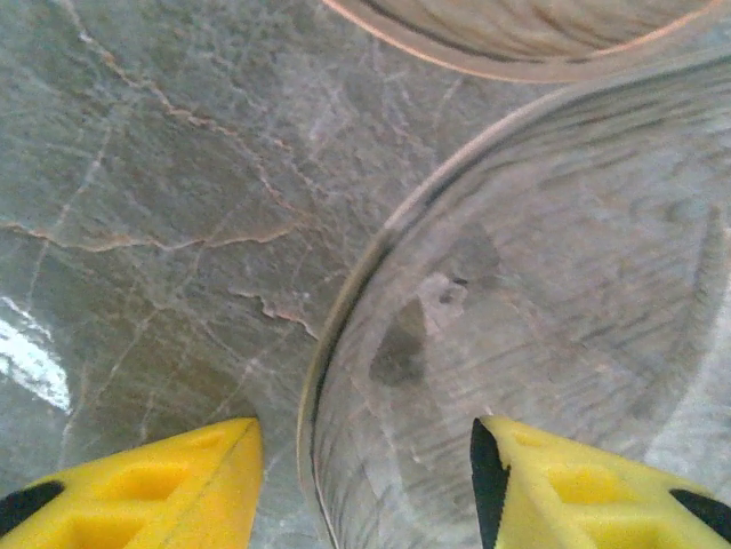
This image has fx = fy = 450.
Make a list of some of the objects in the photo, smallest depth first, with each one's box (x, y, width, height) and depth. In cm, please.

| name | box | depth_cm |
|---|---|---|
| clear glass bowl | [326, 0, 405, 81] | 7.9 |
| clear glass bowl | [298, 50, 433, 499] | 10.4 |

